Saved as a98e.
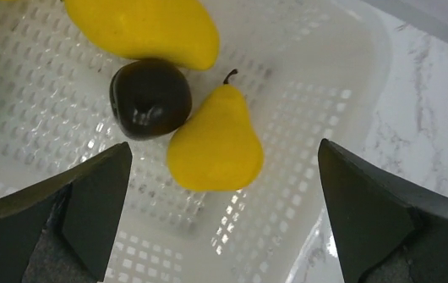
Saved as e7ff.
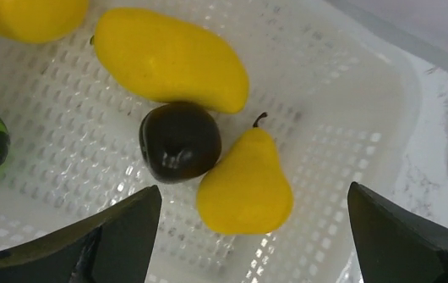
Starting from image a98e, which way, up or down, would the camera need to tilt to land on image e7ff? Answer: up
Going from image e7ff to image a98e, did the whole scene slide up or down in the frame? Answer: up
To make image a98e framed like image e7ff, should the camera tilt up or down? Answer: up
